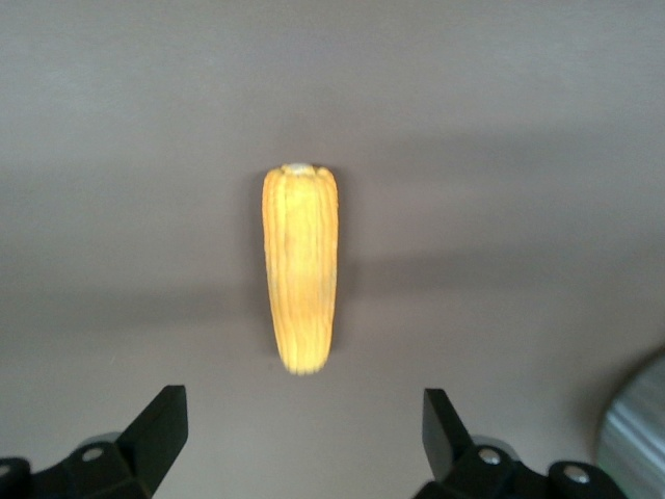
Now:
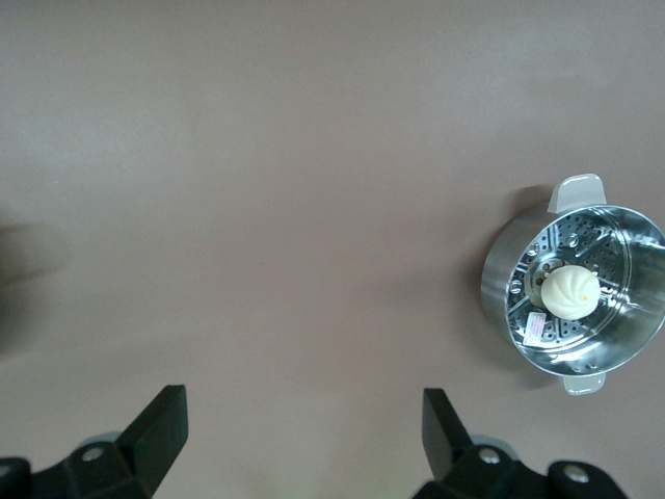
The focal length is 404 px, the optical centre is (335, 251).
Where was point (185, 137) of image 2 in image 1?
[150, 157]
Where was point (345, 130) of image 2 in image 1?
[443, 174]
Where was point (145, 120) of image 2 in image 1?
[76, 117]
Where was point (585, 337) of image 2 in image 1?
out of view
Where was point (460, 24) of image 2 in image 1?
out of view
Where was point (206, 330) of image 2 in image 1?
hidden
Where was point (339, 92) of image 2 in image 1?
[445, 103]
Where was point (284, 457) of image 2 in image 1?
out of view
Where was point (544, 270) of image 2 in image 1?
out of view
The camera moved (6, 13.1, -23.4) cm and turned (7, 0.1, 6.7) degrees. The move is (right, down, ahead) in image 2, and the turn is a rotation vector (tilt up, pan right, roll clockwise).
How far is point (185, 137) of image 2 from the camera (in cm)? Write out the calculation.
Match in image 1: (150, 157)
Lens distortion: small
Corrected for the turn = (150, 157) rotated by (-7, -0.1, -6.7) degrees = (146, 229)
Disparity in y = 229 - 137 = 92 px
Pixels from centre = 229 - 251 = -22 px
Depth = (focal length · move down - pixels from centre · move ahead) / disparity = (404 · 13.1 - (-22) · (-23.4)) / 92 = (5292.4 - 514.8) / 92 = 4777.6 / 92 = 51.9 cm
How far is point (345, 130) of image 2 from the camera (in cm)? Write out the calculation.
Match in image 1: (443, 174)
Lens distortion: small
Corrected for the turn = (443, 174) rotated by (-7, -0.1, -6.7) degrees = (434, 212)
Disparity in x = 434 - 345 = 89 px
Pixels from centre = 434 - 335 = 99 px
Depth = (focal length · move right - pixels from centre · move ahead) / disparity = (404 · 6 - 99 · (-23.4)) / 89 = (2424 - (-2316.6)) / 89 = 4740.6 / 89 = 53.3 cm
